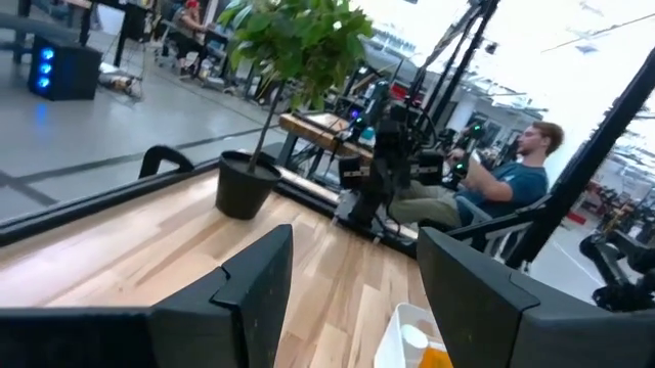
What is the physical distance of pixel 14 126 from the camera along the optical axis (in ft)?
7.80

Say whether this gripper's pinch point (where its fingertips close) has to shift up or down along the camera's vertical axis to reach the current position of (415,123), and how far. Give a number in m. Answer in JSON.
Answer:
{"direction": "up", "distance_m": 0.148}

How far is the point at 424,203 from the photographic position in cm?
231.1

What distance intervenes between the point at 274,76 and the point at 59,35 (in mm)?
4042

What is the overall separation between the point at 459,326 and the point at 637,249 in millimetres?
1047

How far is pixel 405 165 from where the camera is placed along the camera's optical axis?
600mm

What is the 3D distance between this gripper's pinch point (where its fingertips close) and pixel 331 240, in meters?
0.60

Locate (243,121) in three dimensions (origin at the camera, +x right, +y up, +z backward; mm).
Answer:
(-1346, 1017, -5118)

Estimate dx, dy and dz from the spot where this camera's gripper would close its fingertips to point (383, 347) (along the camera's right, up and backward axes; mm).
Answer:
(57, -185, -310)

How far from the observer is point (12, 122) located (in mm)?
2422

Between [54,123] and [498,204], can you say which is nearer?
[498,204]

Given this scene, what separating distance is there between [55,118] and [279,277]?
3.56 meters

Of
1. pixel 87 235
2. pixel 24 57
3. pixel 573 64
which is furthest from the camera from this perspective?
pixel 573 64

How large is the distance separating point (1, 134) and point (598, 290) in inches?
128.10

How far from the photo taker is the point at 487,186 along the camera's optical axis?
2.09 meters

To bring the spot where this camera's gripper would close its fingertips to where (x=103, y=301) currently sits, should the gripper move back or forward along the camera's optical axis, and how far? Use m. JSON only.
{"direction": "forward", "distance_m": 0.243}

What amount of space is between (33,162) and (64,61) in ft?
4.88

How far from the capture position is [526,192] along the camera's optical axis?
2.07 meters

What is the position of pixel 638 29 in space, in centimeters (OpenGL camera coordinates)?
(364.6, 187.0, -389.4)

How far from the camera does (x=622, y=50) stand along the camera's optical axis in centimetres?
397.4

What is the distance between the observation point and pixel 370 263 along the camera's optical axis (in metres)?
0.68

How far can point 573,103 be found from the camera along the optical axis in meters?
4.25

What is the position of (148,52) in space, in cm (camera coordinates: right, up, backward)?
(-290.9, 215.7, -526.9)

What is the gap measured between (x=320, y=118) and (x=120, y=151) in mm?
1670

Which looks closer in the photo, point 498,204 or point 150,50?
point 498,204

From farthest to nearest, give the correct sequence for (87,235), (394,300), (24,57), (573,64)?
(573,64) > (24,57) > (394,300) > (87,235)
